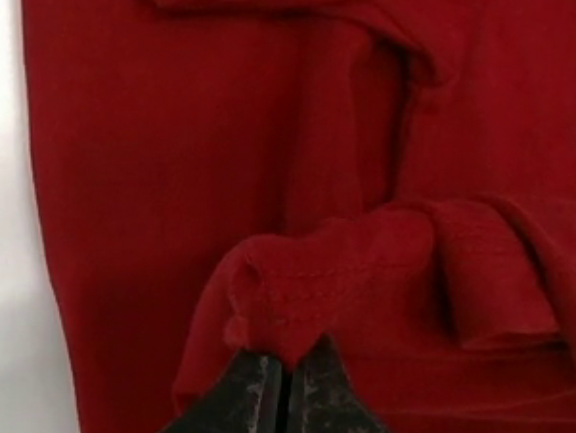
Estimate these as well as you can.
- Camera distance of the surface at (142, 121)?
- I'd say 212 mm.
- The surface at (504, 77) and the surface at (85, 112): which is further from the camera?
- The surface at (504, 77), by depth.
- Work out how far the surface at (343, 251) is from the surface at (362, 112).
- Straight line: 106 mm.
